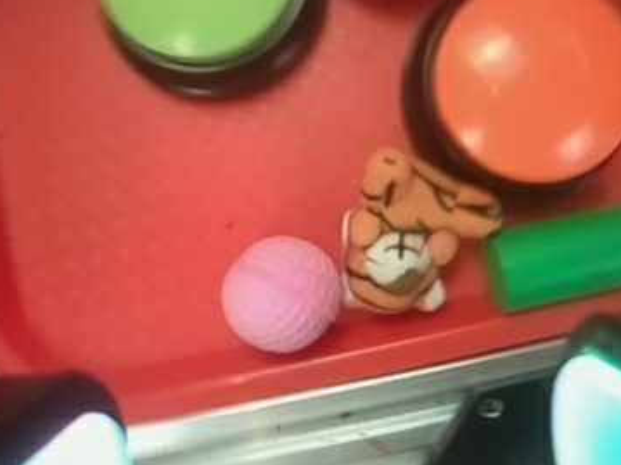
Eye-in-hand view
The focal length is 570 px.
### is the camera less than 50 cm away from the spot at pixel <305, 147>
Yes

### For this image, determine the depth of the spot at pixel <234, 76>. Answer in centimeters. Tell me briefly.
Around 21.3 cm.

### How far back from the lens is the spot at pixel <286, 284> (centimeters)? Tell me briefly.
Roughly 19.0 cm from the viewpoint.

